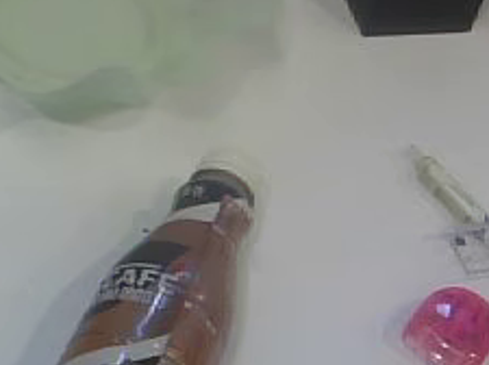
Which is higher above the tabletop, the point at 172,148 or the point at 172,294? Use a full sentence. Of the point at 172,148 and the point at 172,294, the point at 172,294 is higher.
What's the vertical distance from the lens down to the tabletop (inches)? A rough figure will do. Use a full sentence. The lens's height over the tabletop is 16 inches.
